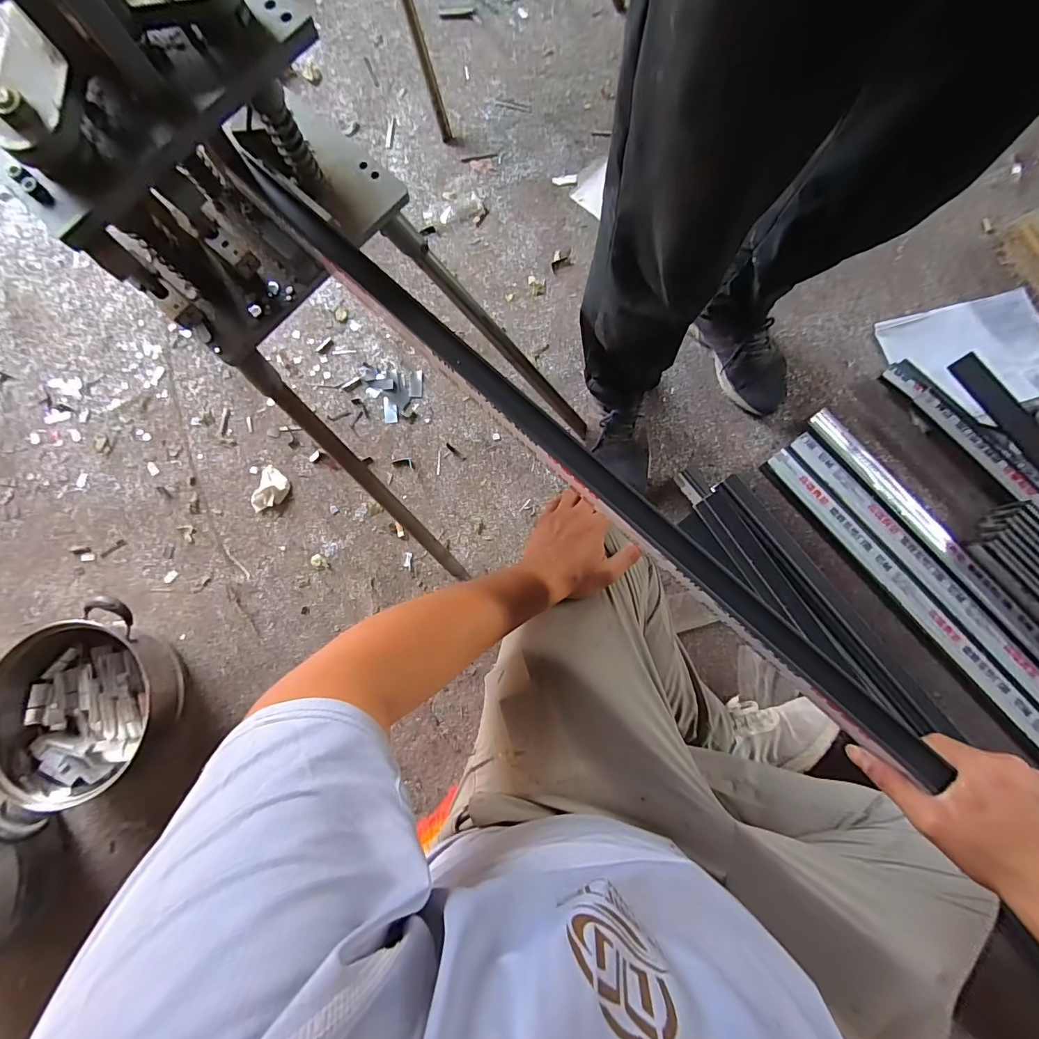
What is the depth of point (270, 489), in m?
0.829
